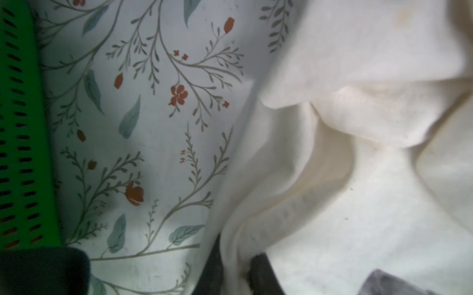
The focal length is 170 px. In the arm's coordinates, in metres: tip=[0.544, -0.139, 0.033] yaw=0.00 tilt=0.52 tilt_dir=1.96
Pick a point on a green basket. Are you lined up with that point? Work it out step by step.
Green basket: at (40, 218)
Where the gripper would land: (239, 232)
Offset right in the image ≈ -0.138 m
Offset up in the image ≈ 0.005 m
Image right, in the arm's axes = (cos(yaw), sin(yaw)) = (cos(0.00), sin(0.00)) = (1.000, 0.000)
Image up, in the arm's axes = (-sin(yaw), cos(yaw)) = (0.000, 1.000)
Move = offset right * image right + offset up * image up = -0.138 * (1.000, 0.000) + 0.005 * (0.000, 1.000) = (-0.138, 0.005) m
New position = tip + move = (0.544, -0.139) + (-0.138, 0.005) = (0.406, -0.134) m
Length of the move = sqrt((-0.138)^2 + 0.005^2) = 0.138 m
Lined up (within 0.02 m)? 0.138 >= 0.02, so no
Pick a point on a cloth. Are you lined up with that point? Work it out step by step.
Cloth: at (345, 191)
Where the gripper would land: (239, 232)
Offset right in the image ≈ 0.057 m
Offset up in the image ≈ 0.029 m
Image right, in the arm's axes = (cos(yaw), sin(yaw)) = (cos(0.00), sin(0.00)) = (1.000, 0.000)
Image up, in the arm's axes = (-sin(yaw), cos(yaw)) = (0.000, 1.000)
Move = offset right * image right + offset up * image up = 0.057 * (1.000, 0.000) + 0.029 * (0.000, 1.000) = (0.057, 0.029) m
New position = tip + move = (0.544, -0.139) + (0.057, 0.029) = (0.601, -0.110) m
Length of the move = sqrt(0.057^2 + 0.029^2) = 0.064 m
Lined up (within 0.02 m)? 0.064 >= 0.02, so no
